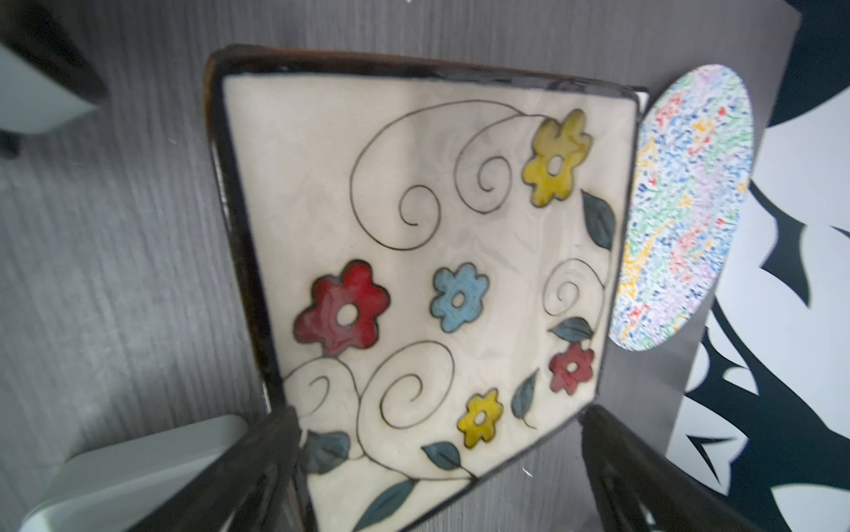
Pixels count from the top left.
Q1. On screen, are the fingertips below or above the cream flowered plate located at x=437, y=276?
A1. Below.

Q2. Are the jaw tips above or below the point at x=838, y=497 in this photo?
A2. Above.

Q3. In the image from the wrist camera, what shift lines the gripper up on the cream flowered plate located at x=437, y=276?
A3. Right 3 millimeters, up 15 millimeters.

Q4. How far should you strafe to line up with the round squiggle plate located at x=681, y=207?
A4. Right 246 millimeters.

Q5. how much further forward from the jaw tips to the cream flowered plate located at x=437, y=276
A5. 61 millimeters.

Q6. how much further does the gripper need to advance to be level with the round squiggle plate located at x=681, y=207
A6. 217 millimeters.

